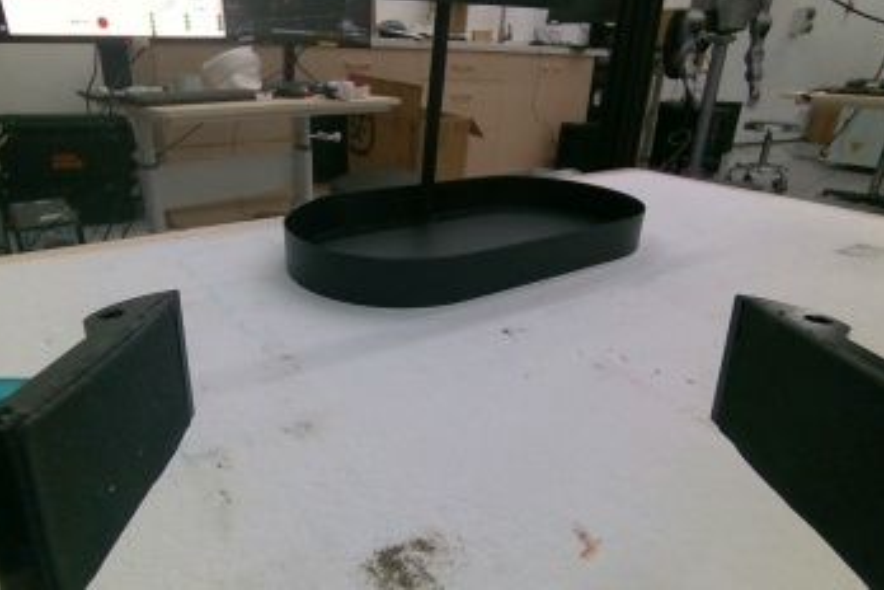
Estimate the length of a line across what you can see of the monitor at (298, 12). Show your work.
Real span ≈ 49.4 cm
Edges: (226, 10), (373, 16)
Span in pixels = √((373 − 226)² + (16 − 10)²) = 147 px
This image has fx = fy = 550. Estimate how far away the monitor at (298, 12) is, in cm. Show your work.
Distance = focal length × real span / span in pixels = 550 × 49.4 / 147 = 184.8 cm
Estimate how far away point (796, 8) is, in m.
3.695
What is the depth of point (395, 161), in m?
2.378
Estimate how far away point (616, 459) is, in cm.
20.1
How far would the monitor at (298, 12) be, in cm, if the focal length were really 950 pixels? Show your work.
Distance = focal length × real span / span in pixels = 950 × 49.4 / 147 = 319.3 cm
